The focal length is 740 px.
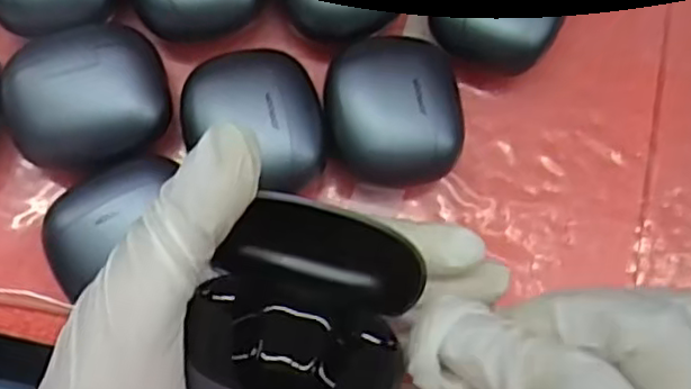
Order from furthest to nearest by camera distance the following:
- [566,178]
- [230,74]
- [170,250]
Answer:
1. [566,178]
2. [230,74]
3. [170,250]

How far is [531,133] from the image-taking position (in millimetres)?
300

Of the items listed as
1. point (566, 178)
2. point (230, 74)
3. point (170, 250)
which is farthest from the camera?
point (566, 178)

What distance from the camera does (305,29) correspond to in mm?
286

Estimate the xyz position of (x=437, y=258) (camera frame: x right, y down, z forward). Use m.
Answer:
(0.025, 0.017, 0.202)

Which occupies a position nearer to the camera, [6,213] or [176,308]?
[176,308]

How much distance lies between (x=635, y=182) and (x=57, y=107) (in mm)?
223

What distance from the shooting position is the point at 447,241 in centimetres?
20.4

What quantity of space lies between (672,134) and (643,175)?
0.022 metres

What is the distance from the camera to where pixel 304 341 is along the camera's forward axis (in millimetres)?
191

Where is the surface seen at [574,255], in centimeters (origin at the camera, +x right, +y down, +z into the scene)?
(9.0, 2.4, 29.1)

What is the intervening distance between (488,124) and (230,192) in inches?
6.01

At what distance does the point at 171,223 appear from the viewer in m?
0.173

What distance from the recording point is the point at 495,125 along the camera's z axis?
30.0cm

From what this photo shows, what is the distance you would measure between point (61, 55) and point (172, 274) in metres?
0.127

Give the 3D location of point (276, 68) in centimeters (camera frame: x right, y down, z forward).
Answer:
(-2.5, -4.6, 26.9)

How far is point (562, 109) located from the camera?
303 mm

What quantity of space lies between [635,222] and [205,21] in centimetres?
18.6

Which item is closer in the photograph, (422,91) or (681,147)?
(422,91)

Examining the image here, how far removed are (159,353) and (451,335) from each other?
0.068 meters

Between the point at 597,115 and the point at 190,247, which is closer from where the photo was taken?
the point at 190,247

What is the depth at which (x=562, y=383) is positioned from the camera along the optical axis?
16.3cm

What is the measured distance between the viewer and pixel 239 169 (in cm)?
17.7
